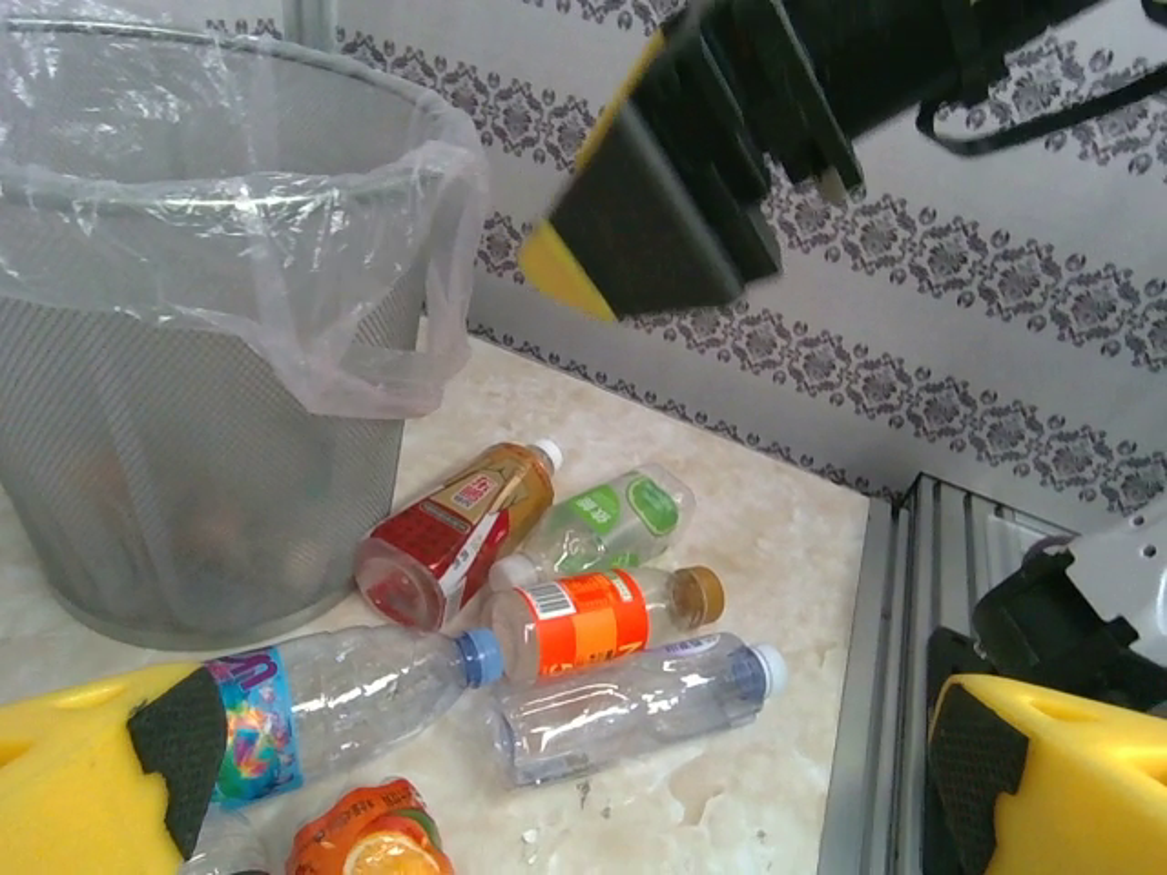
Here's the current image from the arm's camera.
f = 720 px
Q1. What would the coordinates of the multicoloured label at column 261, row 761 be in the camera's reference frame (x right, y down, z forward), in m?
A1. (-0.138, 0.142, 0.318)

